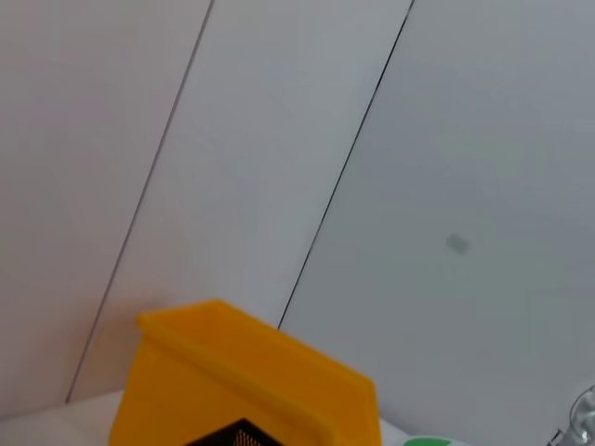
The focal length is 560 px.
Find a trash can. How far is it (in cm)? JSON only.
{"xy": [243, 381], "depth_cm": 44.2}
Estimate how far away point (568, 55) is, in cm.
72.3
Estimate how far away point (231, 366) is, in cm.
45.2
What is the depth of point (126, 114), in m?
0.438
